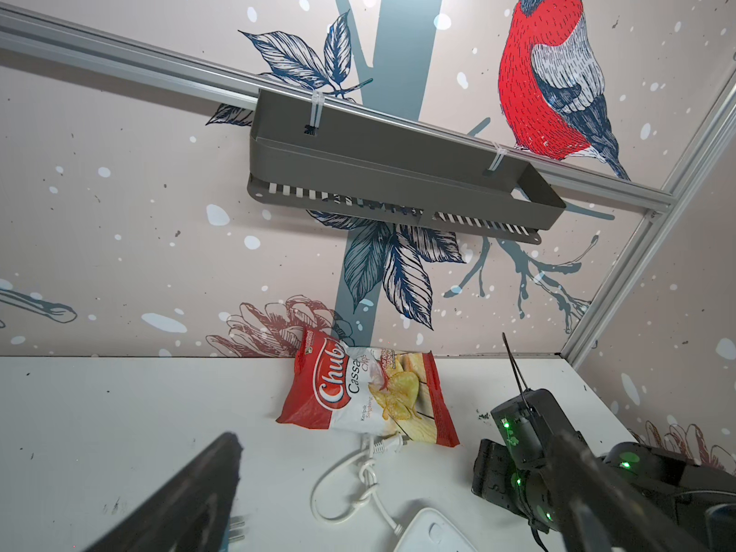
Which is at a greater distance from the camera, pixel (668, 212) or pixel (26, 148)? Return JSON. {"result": "pixel (668, 212)"}
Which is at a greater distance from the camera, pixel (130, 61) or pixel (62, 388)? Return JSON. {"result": "pixel (62, 388)"}
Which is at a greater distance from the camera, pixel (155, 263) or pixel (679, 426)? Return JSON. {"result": "pixel (679, 426)"}
